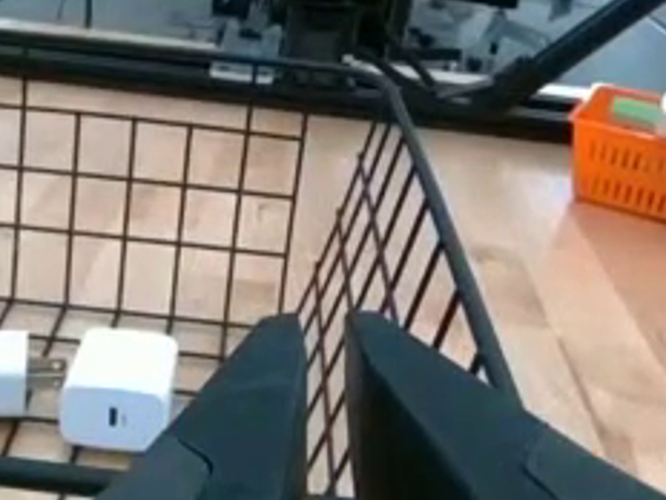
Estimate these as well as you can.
Please determine how far apart the surface at [165, 352] and the surface at [523, 418] are. A rough figure will do. 285 mm
Please determine how far apart the surface at [409, 412] and the surface at [575, 219] are. A rough figure will do. 551 mm
Please determine how far apart the surface at [589, 274] and the surface at [532, 308] are. A rough figure will do. 64 mm
ok so the surface at [165, 352] and the surface at [409, 412], which one is further away from the camera in this shot the surface at [165, 352]
